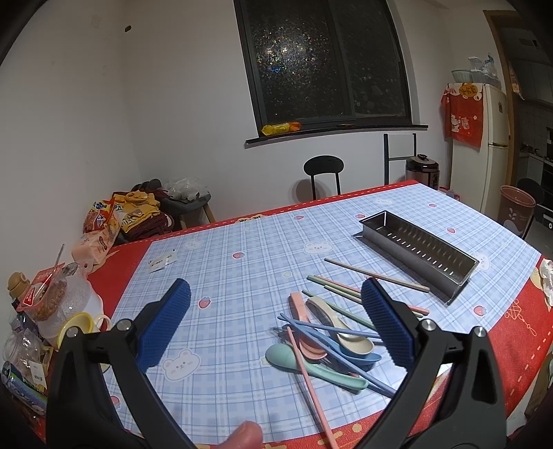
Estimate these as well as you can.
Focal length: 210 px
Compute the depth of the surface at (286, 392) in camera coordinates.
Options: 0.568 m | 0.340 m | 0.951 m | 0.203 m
0.203 m
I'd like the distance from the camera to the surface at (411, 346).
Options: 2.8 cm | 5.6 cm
5.6 cm
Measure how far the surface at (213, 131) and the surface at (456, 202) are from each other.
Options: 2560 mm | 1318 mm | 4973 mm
1318 mm
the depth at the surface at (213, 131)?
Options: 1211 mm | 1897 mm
1211 mm
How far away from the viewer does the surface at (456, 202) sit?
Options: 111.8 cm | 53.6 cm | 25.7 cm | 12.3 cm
53.6 cm
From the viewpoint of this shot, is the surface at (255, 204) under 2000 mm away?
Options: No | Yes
Yes
